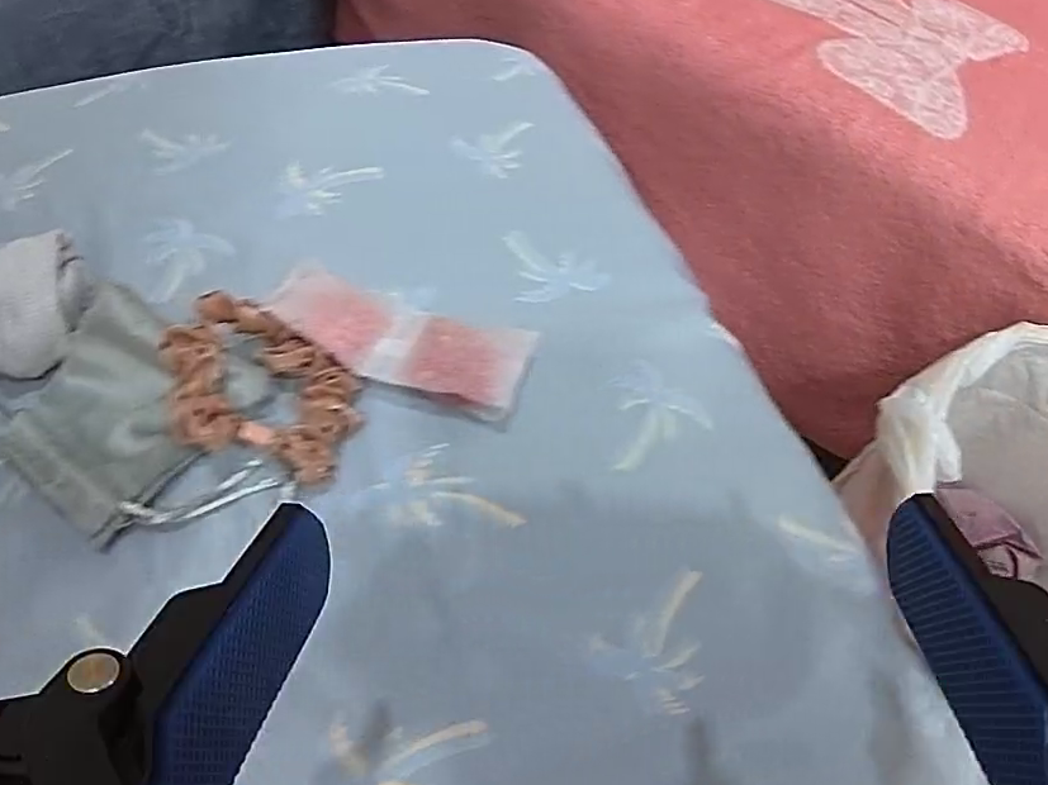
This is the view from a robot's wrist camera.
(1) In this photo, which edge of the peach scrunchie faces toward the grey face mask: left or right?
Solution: Left
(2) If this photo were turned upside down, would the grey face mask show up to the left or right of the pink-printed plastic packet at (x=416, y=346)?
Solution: Right
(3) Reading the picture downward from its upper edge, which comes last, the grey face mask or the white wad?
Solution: The grey face mask
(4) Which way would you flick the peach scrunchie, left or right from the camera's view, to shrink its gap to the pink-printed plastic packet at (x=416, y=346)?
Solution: Right
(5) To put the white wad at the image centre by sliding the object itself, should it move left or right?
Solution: Right
